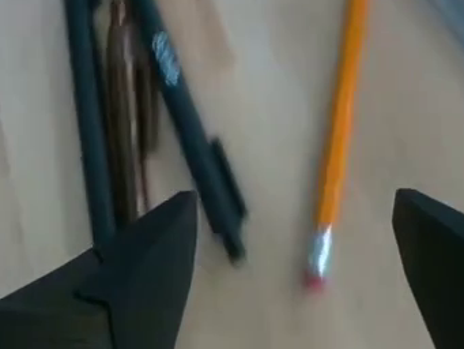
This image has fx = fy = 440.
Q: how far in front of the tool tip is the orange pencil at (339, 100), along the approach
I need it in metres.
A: 0.062 meters
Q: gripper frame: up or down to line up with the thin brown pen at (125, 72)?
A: up
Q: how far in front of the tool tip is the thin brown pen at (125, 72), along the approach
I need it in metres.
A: 0.065 meters
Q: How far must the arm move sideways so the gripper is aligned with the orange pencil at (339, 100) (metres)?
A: right: 0.016 meters
